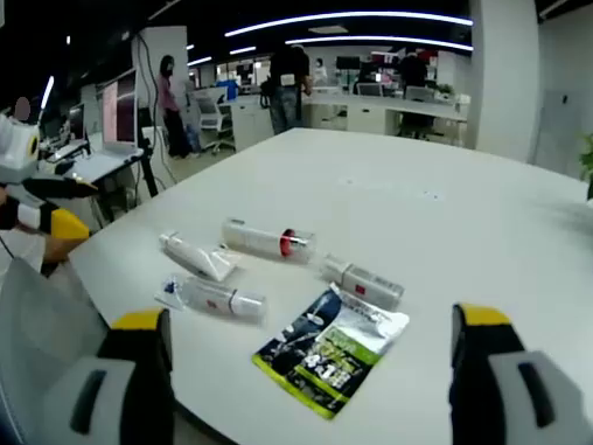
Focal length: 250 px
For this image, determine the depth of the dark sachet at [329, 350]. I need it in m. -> Approximately 0.25 metres.
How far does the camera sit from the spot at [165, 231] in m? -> Estimated at 0.47 metres.
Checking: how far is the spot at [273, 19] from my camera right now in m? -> 3.76 metres from the camera.
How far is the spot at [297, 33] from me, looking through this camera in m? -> 4.37 metres, roughly.
